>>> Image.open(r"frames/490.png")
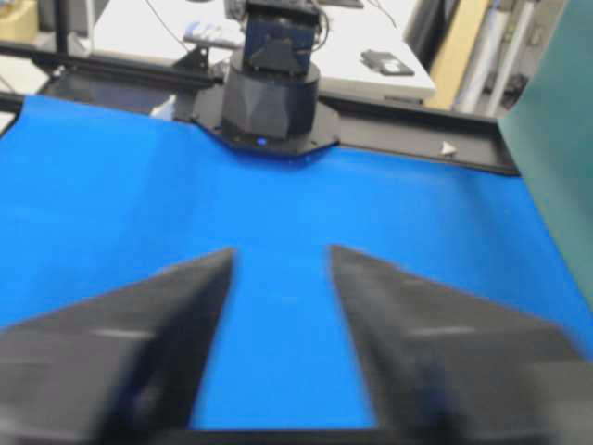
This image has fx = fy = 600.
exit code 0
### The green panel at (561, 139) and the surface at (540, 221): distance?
around 108 millimeters

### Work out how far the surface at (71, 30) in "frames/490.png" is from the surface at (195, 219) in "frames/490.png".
around 517 millimeters

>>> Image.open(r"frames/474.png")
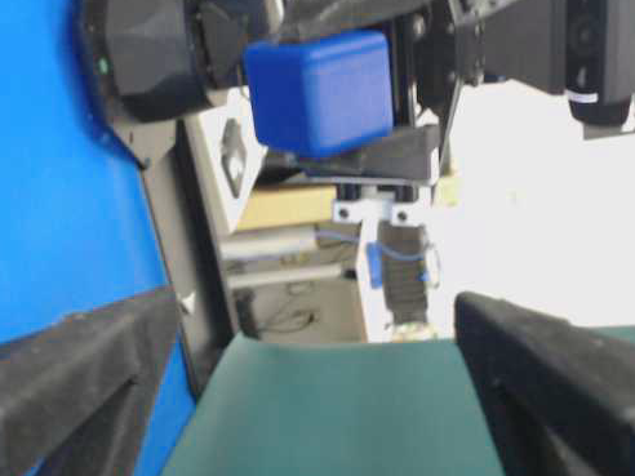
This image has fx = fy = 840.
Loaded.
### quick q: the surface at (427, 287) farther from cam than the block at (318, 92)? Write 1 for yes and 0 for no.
1

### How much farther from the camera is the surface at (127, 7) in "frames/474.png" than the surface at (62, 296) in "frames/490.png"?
207 millimeters

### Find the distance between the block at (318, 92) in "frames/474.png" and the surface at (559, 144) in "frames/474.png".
around 2898 millimeters

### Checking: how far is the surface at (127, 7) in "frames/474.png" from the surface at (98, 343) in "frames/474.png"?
around 651 millimeters

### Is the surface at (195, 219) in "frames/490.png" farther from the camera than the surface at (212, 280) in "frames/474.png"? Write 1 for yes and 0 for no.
0

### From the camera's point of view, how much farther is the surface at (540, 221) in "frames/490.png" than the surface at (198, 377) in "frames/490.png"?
around 628 millimeters

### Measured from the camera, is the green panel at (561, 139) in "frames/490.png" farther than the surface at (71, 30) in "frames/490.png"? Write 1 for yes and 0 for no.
0

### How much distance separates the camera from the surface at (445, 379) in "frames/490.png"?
around 80 millimeters

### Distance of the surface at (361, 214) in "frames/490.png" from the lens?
around 698 millimeters

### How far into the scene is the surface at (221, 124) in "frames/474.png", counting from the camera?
around 1229 millimeters

